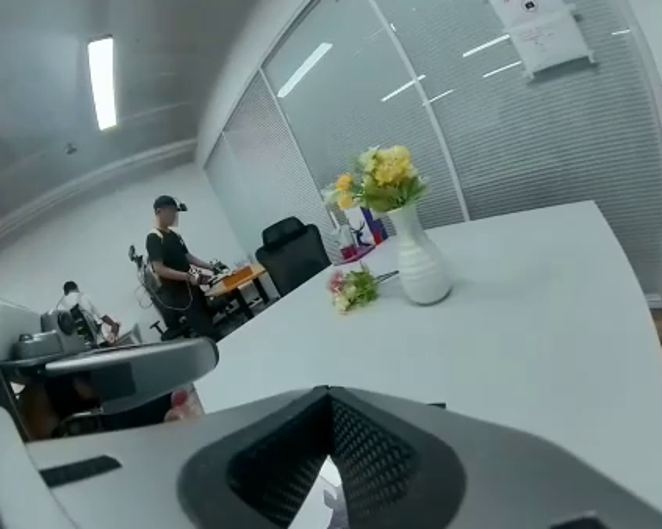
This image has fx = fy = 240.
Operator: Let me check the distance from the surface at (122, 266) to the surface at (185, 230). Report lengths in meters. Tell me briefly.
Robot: roughly 1.15 m
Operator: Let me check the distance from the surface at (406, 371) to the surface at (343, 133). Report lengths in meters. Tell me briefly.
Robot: roughly 1.64 m
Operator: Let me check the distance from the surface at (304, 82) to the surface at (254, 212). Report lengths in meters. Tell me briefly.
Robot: roughly 1.82 m
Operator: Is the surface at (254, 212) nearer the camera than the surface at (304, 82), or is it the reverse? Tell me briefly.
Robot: The surface at (304, 82).
